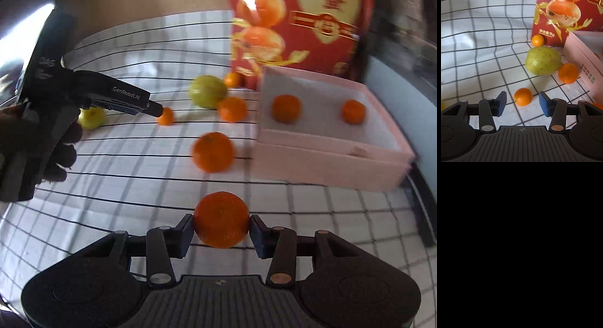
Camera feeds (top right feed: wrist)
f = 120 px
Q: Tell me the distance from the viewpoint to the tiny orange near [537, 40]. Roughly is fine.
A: 29 centimeters
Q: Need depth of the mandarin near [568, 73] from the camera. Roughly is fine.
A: 21 centimeters
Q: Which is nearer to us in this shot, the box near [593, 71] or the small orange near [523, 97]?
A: the small orange
